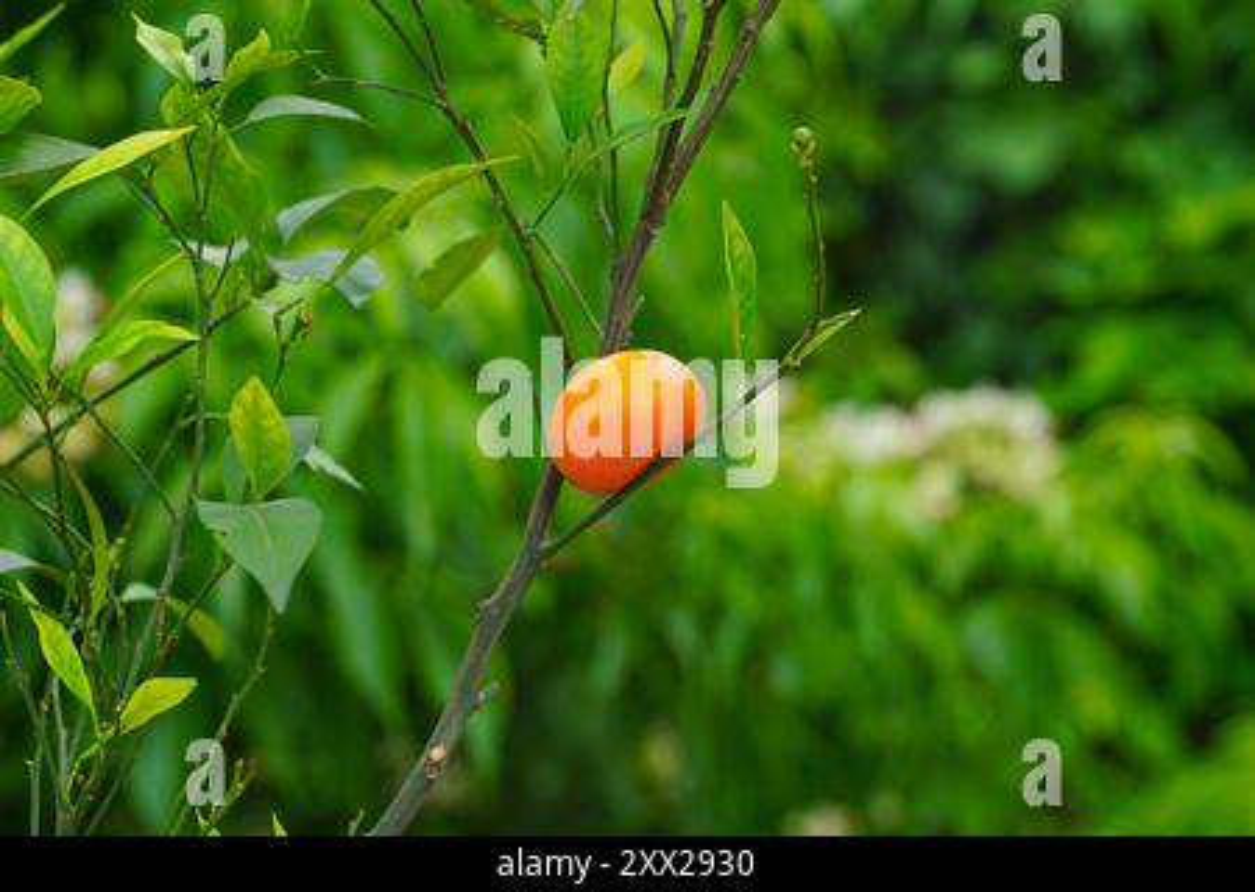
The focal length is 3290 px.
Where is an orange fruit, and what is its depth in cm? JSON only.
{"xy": [623, 419], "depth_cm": 100.8}
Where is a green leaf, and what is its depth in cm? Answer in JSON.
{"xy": [408, 207], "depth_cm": 102.1}
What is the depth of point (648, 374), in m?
1.01
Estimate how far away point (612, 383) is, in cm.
100.5
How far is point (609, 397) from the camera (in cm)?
100.7
